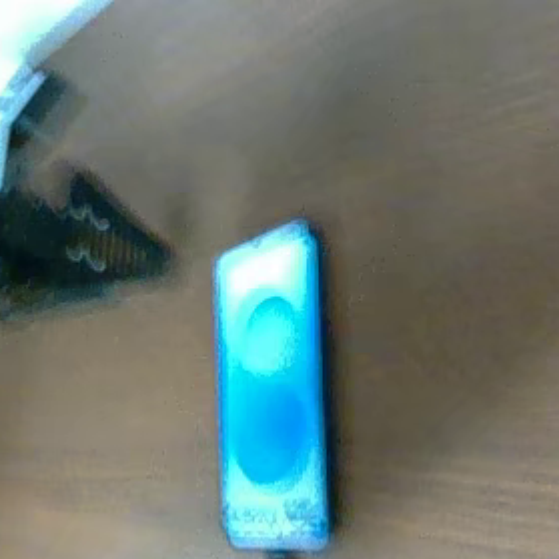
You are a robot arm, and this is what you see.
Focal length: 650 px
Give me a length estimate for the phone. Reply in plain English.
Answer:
close to 17cm
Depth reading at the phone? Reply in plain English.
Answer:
Approximately 32cm.
